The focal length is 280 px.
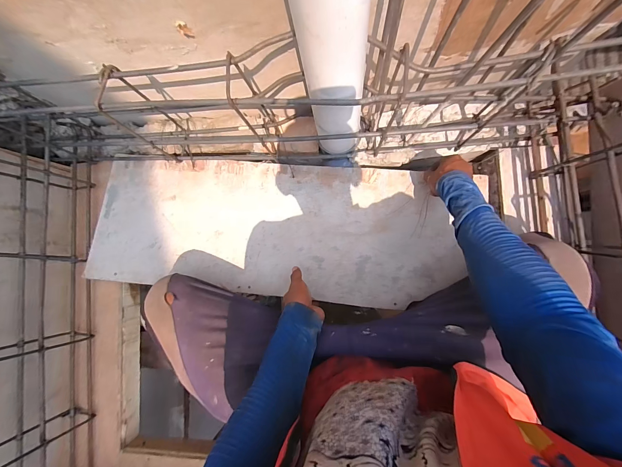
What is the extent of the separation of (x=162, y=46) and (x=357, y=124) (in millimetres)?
369

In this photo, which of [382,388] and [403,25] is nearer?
[382,388]

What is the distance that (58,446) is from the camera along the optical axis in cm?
64.3

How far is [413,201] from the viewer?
0.62 m

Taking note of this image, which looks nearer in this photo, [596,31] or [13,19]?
[13,19]

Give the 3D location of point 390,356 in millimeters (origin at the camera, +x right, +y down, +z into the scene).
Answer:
(127, 195, 446)

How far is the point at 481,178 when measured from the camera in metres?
0.62

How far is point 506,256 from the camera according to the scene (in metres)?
0.36

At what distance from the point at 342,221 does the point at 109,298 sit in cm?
60.0

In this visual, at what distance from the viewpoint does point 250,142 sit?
0.68 meters

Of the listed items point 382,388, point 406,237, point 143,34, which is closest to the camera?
point 382,388

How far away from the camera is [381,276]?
2.001 ft

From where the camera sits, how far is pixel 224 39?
471 mm

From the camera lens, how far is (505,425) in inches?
9.08

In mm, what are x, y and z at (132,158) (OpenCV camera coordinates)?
(-438, -184, 689)

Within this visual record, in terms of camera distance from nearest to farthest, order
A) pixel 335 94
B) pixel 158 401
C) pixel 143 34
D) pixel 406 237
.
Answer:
pixel 335 94 < pixel 143 34 < pixel 406 237 < pixel 158 401

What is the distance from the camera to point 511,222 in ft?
1.89

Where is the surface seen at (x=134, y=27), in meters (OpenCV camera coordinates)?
(-0.281, -0.329, 0.447)

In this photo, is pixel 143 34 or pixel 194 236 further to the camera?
pixel 194 236

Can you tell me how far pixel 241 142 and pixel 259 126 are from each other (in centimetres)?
8.0

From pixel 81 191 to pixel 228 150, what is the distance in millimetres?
373

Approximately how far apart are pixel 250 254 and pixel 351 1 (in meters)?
0.49

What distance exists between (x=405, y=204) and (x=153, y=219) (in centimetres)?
58.3
